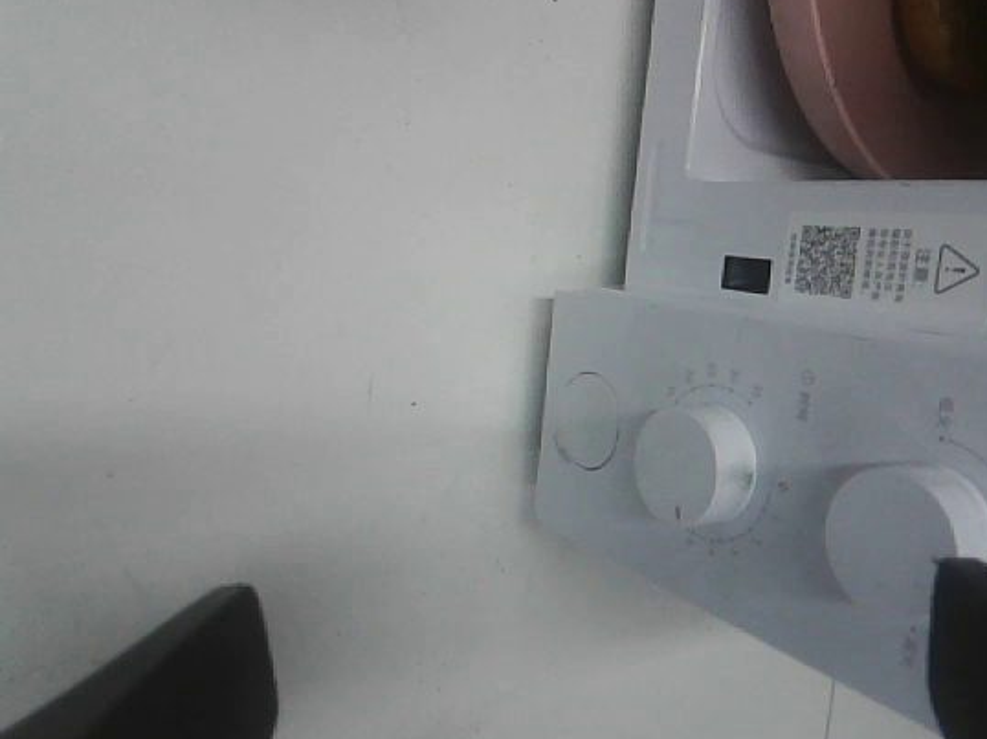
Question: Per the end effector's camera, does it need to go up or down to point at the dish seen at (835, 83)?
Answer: up

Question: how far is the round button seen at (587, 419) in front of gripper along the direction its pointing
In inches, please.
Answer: around 7.6 inches

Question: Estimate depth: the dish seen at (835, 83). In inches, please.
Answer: around 12.6 inches

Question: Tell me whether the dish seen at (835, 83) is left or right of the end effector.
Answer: right

